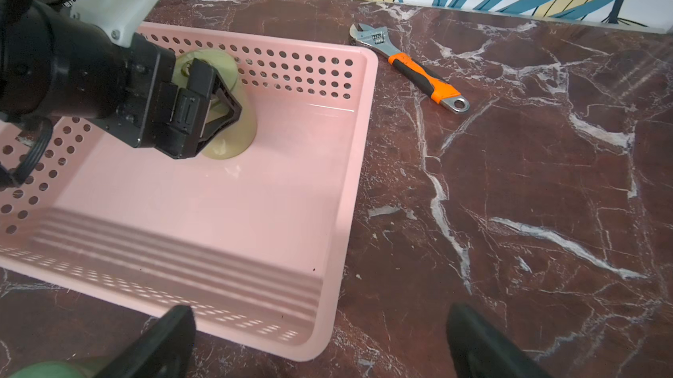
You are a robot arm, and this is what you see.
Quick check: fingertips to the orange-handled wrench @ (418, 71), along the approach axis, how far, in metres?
0.303 m

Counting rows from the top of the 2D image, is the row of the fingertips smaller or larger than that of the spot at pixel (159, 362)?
Smaller

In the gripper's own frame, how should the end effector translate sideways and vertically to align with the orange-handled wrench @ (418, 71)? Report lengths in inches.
Right 5.0 in / up 1.3 in

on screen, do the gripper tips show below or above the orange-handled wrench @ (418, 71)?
Below

